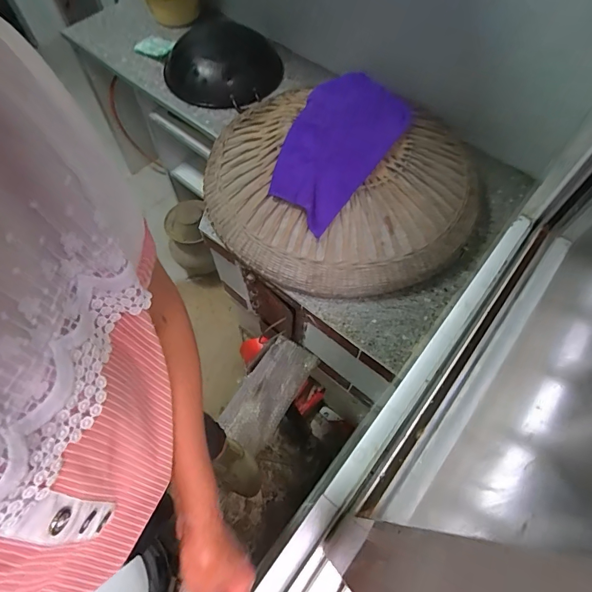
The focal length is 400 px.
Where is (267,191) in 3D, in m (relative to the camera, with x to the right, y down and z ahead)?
(-0.078, -0.288, 1.096)

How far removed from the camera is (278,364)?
1321 millimetres

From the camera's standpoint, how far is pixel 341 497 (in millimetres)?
526

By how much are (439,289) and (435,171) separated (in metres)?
0.34

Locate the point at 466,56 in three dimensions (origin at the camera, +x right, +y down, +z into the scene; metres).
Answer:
(0.489, -0.690, 1.150)

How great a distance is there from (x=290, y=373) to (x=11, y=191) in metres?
1.19

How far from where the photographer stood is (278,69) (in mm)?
1511

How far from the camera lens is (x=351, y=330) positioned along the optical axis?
1.05 meters

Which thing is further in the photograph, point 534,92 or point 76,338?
point 534,92

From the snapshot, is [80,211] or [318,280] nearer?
[80,211]

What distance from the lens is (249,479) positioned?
1127 millimetres

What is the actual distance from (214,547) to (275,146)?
3.248 ft

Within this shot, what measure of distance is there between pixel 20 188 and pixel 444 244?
3.519 feet

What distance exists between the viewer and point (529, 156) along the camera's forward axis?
1.31 metres

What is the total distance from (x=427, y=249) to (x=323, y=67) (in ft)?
3.43

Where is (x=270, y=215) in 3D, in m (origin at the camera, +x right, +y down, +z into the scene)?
(-0.070, -0.220, 1.096)

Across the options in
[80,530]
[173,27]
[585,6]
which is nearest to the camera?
[80,530]

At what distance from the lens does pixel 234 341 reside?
1852 mm

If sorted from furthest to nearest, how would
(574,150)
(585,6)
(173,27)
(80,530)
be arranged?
1. (173,27)
2. (585,6)
3. (574,150)
4. (80,530)

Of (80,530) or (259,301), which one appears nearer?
(80,530)

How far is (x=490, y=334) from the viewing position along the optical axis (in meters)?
0.56

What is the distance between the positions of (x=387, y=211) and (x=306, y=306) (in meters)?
0.33

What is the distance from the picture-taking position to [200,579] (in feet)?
1.28
